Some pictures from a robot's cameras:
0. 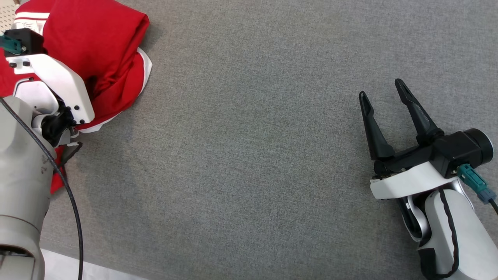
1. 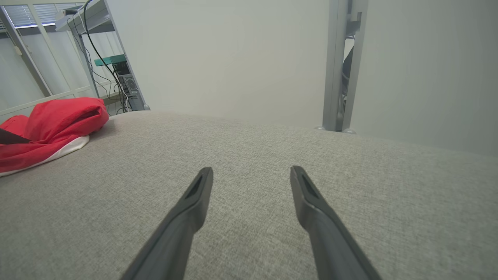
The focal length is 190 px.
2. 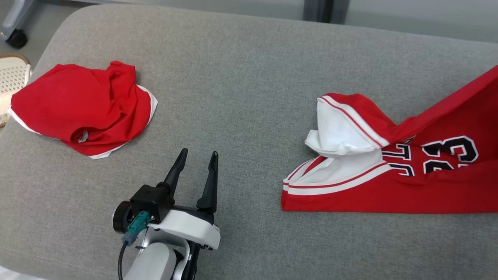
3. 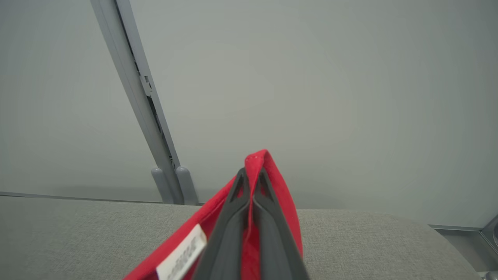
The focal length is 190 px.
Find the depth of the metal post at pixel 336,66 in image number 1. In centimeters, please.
44.1
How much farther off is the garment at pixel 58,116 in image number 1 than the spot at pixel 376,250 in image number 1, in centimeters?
17.8
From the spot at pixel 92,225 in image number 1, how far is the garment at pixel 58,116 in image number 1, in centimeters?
24.3
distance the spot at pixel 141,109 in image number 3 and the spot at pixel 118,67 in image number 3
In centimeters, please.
9.8
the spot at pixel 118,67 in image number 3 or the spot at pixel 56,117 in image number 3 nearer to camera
spot at pixel 118,67 in image number 3
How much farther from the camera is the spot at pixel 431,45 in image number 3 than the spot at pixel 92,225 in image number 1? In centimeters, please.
16.2
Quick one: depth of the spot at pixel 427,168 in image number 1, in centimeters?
16.0
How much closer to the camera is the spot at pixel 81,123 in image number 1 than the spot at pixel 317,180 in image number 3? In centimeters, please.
22.7
